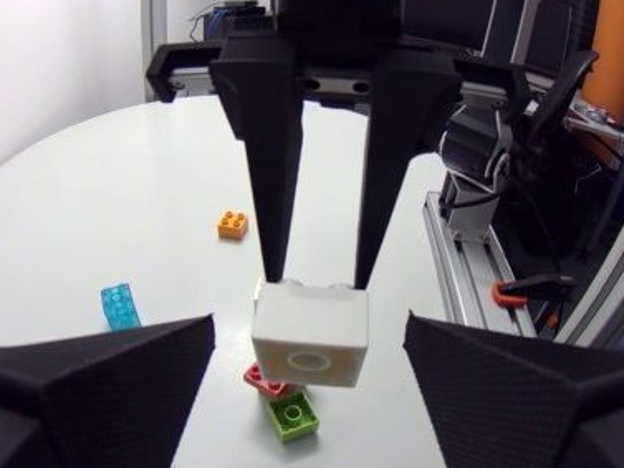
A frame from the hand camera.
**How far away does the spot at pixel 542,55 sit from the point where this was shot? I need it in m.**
1.496 meters

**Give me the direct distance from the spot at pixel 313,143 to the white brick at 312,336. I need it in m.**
0.670 meters

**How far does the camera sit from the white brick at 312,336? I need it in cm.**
10.0 centimeters

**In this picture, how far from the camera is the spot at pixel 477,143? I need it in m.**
0.411 meters

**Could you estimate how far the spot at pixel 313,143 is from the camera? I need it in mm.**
736 millimeters

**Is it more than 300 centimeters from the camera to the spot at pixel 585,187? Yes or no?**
no

